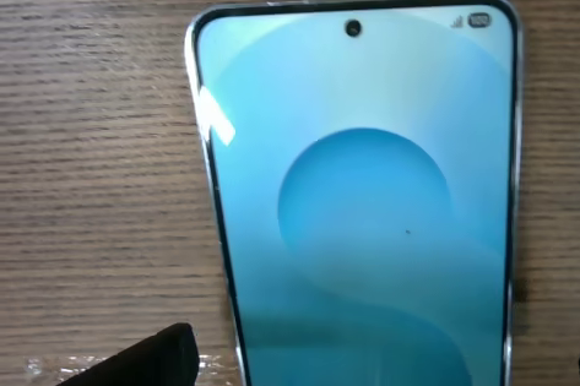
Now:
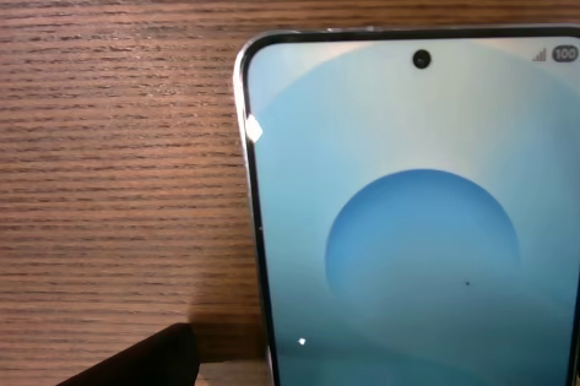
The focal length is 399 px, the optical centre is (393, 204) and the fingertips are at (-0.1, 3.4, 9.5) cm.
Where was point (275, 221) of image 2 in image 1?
[231, 181]
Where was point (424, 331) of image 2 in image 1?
[371, 277]
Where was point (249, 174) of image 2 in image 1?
[204, 141]
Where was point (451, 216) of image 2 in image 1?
[388, 170]
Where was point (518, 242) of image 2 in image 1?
[449, 192]
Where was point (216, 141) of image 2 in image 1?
[174, 111]
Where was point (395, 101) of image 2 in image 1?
[331, 67]
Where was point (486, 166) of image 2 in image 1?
[415, 124]
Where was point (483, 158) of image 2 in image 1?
[412, 118]
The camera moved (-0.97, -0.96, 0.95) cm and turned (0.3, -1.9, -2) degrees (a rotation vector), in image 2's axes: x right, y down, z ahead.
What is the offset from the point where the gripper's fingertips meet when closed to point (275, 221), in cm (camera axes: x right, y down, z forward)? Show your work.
Match in image 1: (231, 181)
Lens distortion: small
With the camera's turn undone = (231, 181) rotated by (-0.3, 1.9, 2) degrees = (247, 178)
Disparity in y = 178 − 221 = -43 px
Pixels from centre = 178 − 204 = -26 px
Depth = (focal length × move down − pixels from centre × move ahead) ÷ disparity = (399 × (-0.96) − (-26) × 0.95) ÷ (-43) = (-383.04 − (-24.7)) ÷ (-43) = -358.34 ÷ (-43) = 8.3 cm
Right of the camera = (x − centre x) × depth ÷ focal length = (275 − 393) × 8.3 ÷ 399 = -2.5 cm
Down from the camera = (y − centre y) × depth ÷ focal length = (221 − 204) × 8.3 ÷ 399 = 0.4 cm
From the fingertips = (right, down, depth) − fingertips = (-2.5, 0.4, 8.3) − (-0.1, 3.4, 9.5) = (-2.4, -3.0, -1.2) cm
Between the fingers? no
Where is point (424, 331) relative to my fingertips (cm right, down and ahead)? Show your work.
Match in image 1: (371, 277)
Lens distortion: small
With the camera's turn undone = (371, 277) rotated by (-0.3, 1.9, 2) degrees = (382, 278)
Disparity in y = 278 − 331 = -53 px
Pixels from centre = 278 − 204 = 74 px
Depth = (focal length × move down − pixels from centre × move ahead) ÷ disparity = (399 × (-0.96) − 74 × 0.95) ÷ (-53) = (-383.04 − 70.3) ÷ (-53) = -453.34 ÷ (-53) = 8.6 cm
Right of the camera = (x − centre x) × depth ÷ focal length = (424 − 393) × 8.6 ÷ 399 = 0.7 cm
Down from the camera = (y − centre y) × depth ÷ focal length = (331 − 204) × 8.6 ÷ 399 = 2.7 cm
From the fingertips = (right, down, depth) − fingertips = (0.7, 2.7, 8.6) − (-0.1, 3.4, 9.5) = (0.8, -0.7, -0.9) cm
Between the fingers? maybe
